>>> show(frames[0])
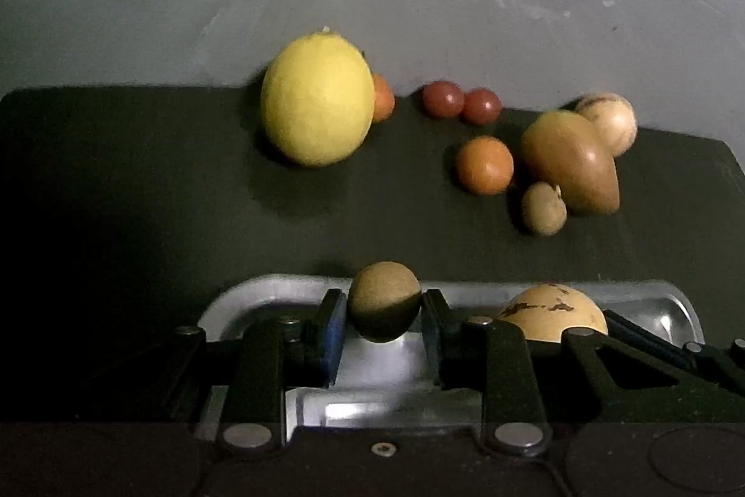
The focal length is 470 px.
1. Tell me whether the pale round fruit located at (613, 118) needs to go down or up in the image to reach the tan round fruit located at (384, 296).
Down
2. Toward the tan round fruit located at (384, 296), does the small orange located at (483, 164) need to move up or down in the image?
Down
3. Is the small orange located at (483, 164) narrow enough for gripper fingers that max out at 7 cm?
Yep
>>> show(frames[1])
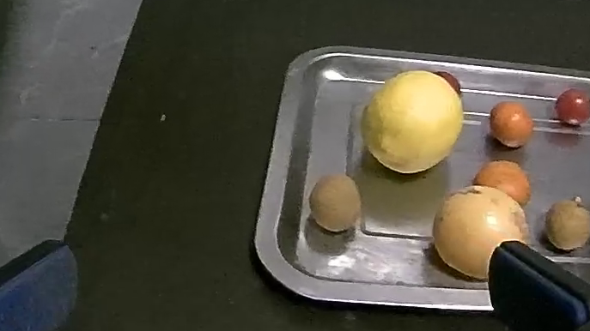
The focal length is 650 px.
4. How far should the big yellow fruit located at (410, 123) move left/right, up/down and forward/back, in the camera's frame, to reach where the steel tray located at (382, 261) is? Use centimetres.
1.7 cm to the left, 6.9 cm down, 1.8 cm back
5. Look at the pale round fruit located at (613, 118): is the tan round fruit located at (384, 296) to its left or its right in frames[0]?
Left
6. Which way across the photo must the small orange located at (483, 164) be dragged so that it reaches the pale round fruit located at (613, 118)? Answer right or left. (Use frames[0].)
Right
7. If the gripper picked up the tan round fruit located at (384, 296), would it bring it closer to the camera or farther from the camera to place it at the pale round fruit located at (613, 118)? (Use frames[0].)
Farther
